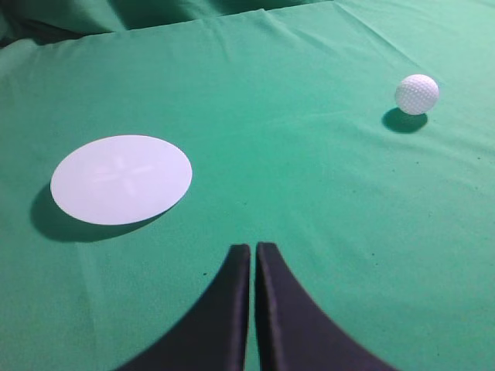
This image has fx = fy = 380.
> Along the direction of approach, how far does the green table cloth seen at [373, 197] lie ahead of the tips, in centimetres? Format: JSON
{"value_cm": 18.0}
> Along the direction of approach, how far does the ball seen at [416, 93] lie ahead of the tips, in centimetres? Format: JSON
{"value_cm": 27.1}
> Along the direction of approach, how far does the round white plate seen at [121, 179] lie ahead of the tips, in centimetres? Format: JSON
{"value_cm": 20.9}
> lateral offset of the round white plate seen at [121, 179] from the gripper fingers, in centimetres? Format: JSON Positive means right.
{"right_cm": -11.5}
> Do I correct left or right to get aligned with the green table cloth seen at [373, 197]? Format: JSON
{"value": "right"}
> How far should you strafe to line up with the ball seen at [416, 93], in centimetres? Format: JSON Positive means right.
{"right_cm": 15.8}
